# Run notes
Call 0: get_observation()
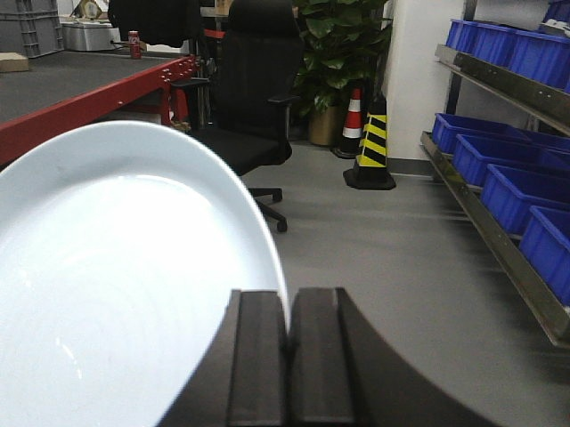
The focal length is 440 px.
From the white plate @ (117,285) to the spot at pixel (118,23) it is 8.4 feet.
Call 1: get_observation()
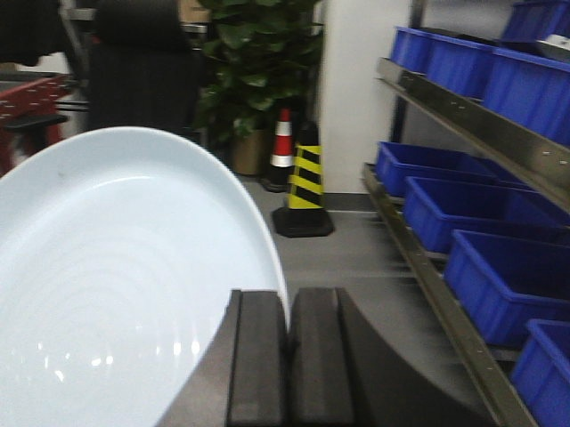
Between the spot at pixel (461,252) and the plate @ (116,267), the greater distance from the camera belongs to the spot at pixel (461,252).
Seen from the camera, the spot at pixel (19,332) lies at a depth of 0.6 feet.
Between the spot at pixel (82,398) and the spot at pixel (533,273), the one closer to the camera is the spot at pixel (82,398).
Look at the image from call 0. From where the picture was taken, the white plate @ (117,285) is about 0.6 feet away.
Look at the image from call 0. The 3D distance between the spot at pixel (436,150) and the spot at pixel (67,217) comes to 8.3 feet.
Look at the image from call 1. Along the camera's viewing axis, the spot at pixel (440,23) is 6.6 feet out.
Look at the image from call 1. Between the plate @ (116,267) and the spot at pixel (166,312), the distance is 0.1 feet.
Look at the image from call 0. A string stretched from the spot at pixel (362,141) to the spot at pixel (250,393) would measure 9.1 feet.
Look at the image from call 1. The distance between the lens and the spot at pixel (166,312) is 0.6 feet.
